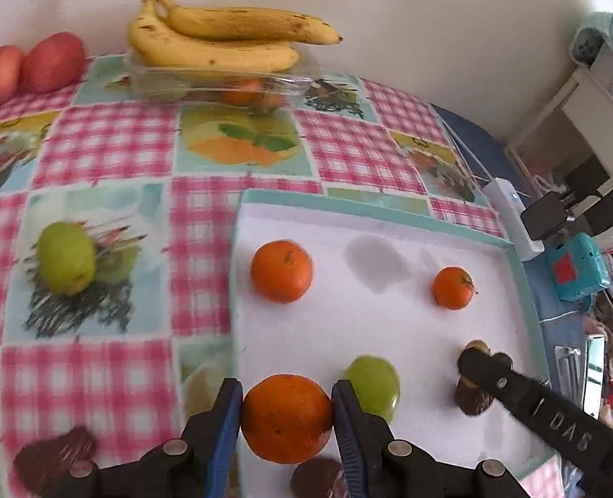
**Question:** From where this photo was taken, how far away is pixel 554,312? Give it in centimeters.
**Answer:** 33.8 centimeters

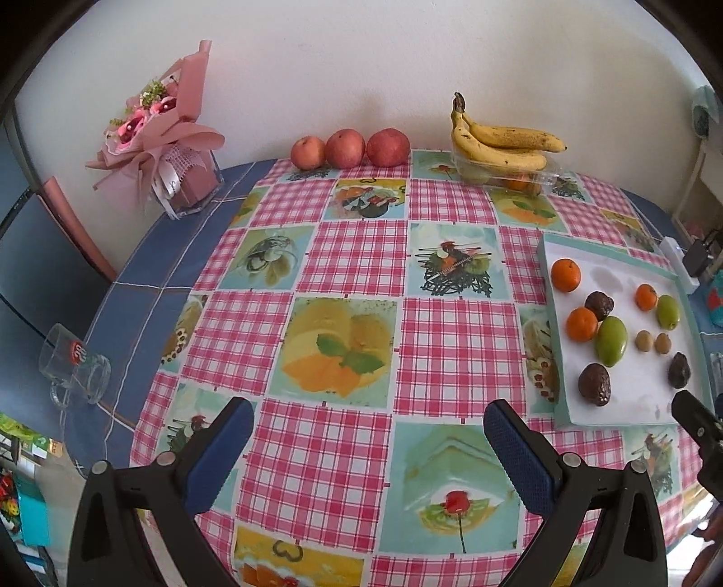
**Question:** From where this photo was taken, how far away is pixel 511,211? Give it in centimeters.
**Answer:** 34.4 centimeters

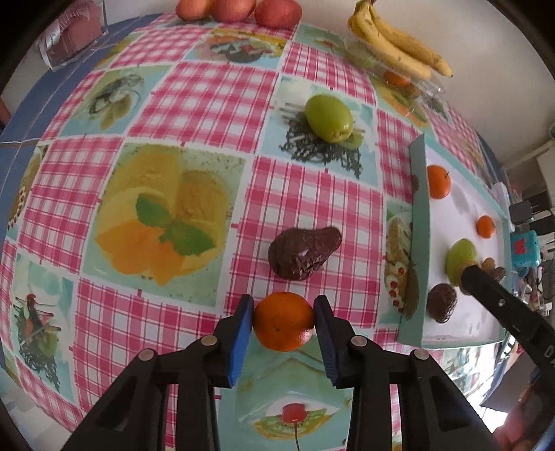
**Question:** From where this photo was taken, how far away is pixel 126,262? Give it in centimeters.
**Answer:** 12.2 centimeters

